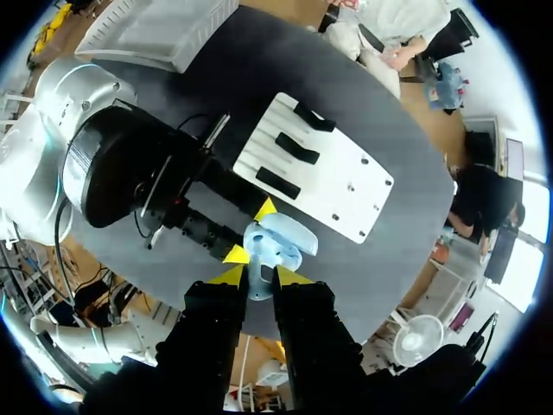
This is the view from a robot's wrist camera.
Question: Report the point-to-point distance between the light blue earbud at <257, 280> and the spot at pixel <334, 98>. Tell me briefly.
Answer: About 33.2 cm, straight-line.

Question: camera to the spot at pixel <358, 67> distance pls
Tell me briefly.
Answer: Maybe 27.8 cm.

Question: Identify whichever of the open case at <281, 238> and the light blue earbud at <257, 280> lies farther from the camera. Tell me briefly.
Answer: I'd go with the open case.

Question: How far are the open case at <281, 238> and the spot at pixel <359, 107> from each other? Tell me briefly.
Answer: 31.9 cm

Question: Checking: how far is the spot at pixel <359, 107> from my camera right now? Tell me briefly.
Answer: 29.5 cm.

